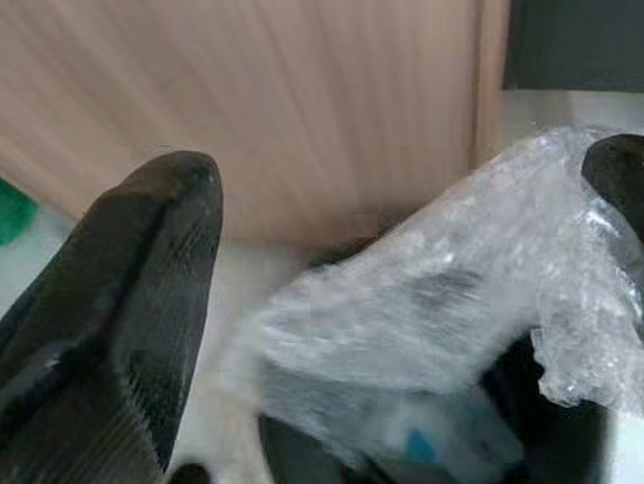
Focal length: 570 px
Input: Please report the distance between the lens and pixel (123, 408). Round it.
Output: 0.06 meters
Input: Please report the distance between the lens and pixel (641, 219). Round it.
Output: 0.08 meters
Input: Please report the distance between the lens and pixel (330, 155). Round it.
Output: 0.48 meters
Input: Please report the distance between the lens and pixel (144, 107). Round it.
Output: 0.47 meters
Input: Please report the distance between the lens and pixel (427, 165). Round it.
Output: 0.47 meters
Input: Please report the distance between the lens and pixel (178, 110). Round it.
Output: 0.46 meters
